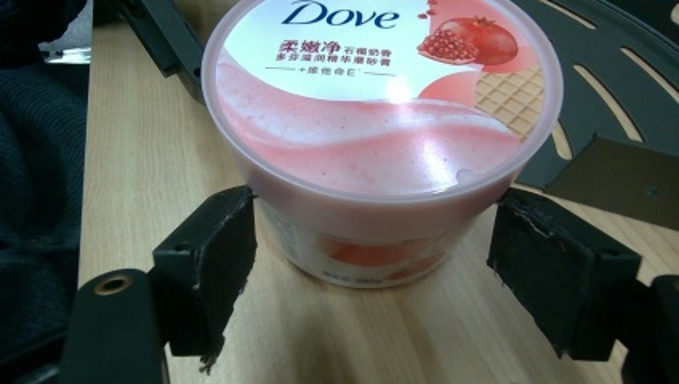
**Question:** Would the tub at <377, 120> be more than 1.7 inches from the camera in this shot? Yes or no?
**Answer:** Yes

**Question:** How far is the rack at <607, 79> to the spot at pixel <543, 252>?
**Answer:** About 7.4 inches

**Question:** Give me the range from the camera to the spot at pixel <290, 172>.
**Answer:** About 2.7 inches

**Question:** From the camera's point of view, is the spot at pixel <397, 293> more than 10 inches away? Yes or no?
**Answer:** No

